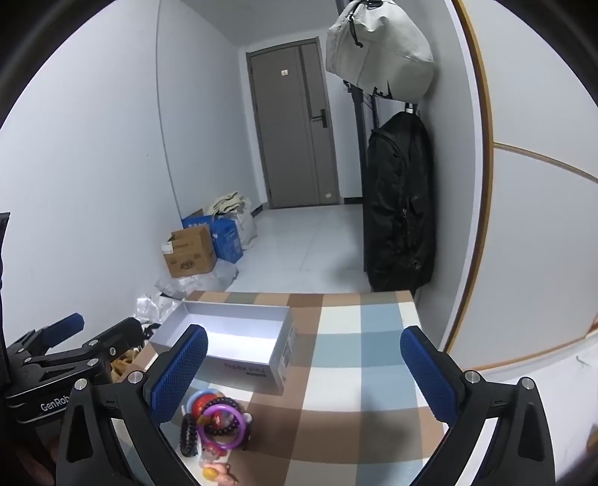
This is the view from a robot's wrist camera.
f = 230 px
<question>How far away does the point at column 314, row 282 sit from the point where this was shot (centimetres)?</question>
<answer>119.1 cm</answer>
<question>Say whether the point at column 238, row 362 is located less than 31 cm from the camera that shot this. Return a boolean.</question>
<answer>True</answer>
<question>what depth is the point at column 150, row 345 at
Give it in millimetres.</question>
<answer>309 mm</answer>
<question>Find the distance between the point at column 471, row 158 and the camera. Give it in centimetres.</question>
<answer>25.9 cm</answer>
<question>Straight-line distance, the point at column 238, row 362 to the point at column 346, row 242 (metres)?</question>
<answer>1.427 m</answer>
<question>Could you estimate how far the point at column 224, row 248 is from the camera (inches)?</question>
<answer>53.8 in</answer>
